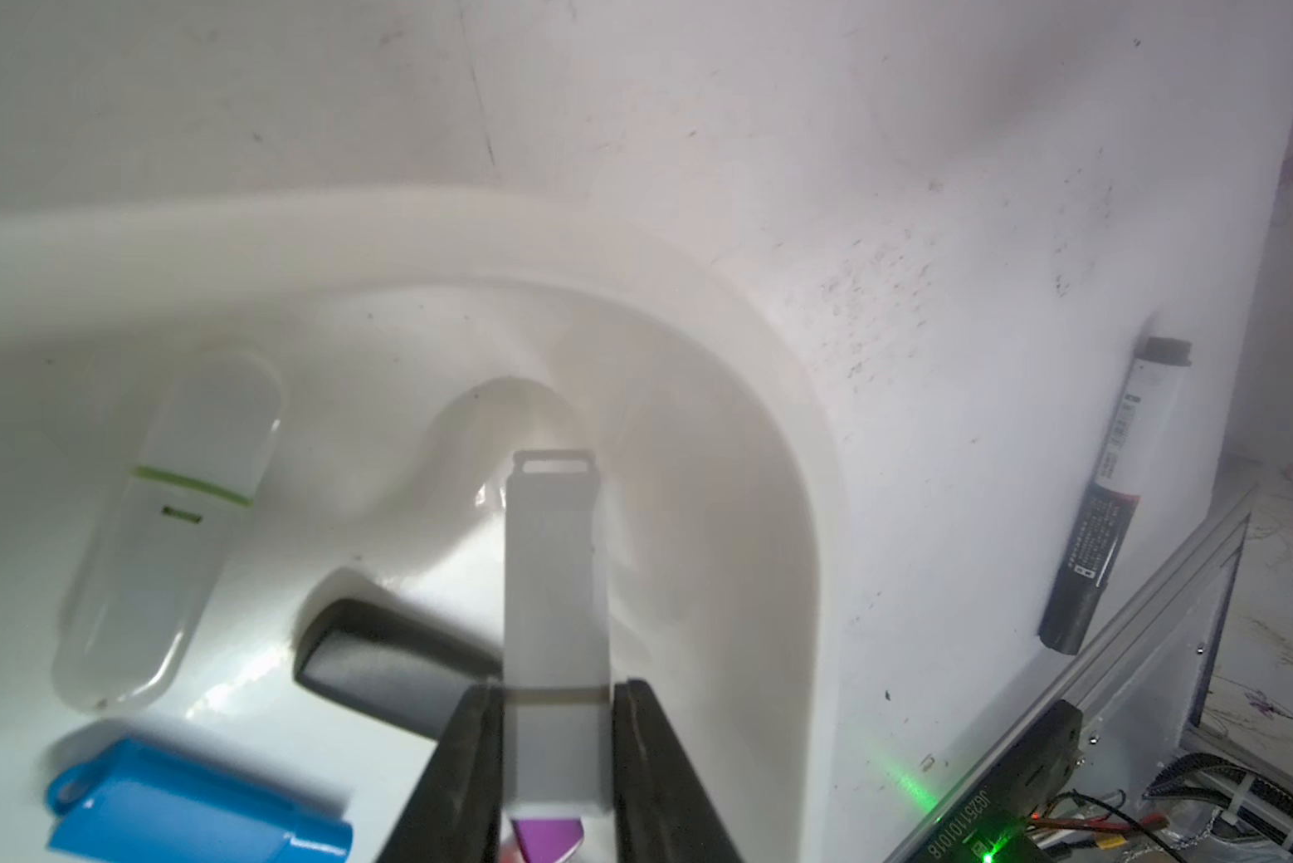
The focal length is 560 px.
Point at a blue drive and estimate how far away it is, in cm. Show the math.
Position in the image: (154, 815)
Endpoints: (51, 783), (344, 861)
Apparent size = √((344 - 51)² + (861 - 783)²) = 303 px
Actual size ≈ 5.4 cm
Distance from the camera = focal length · actual size / apparent size = 560 · 5.4 / 303 = 10.0 cm
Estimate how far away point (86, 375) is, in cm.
8.3
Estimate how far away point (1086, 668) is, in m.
0.336
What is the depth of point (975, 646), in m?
0.252
